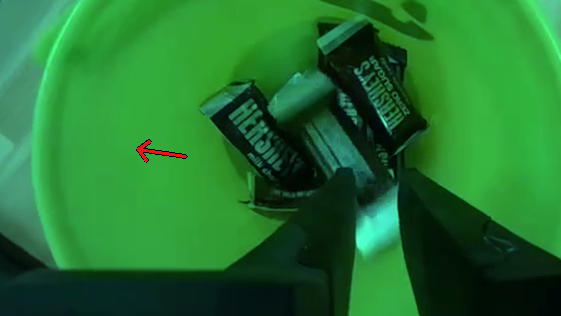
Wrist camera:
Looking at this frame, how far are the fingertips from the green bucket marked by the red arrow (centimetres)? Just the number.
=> 8.9
